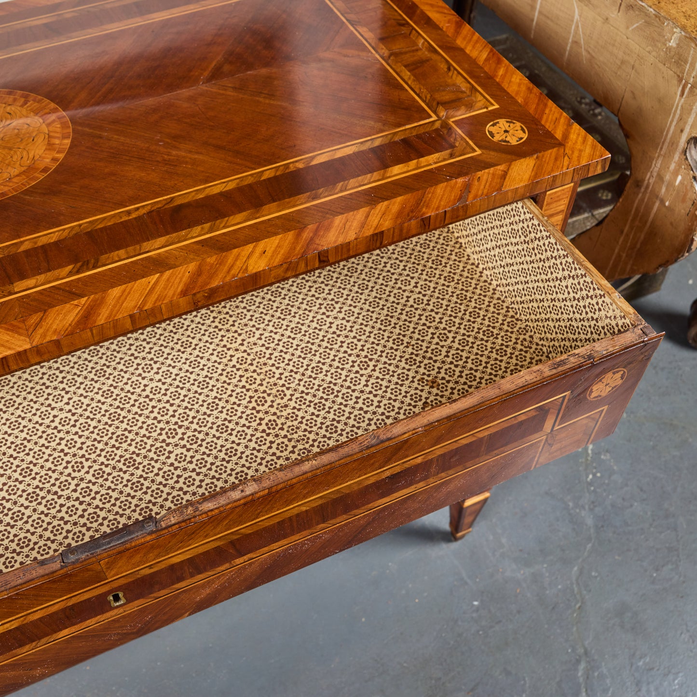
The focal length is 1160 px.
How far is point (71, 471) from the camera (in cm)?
141.6
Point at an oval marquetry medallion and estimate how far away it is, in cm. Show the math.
Position in the image: (507, 131)
Edge pixels: (486, 128), (527, 134)
Span in pixels = sqrt((527 - 486)^2 + (134 - 128)^2) = 41 px
Physical span ≈ 5.3 cm
Depth = focal length * physical span / span in pixels = 1160 * 5.3 / 41 = 150.0 cm
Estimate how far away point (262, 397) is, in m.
1.49
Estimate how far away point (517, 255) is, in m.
1.56
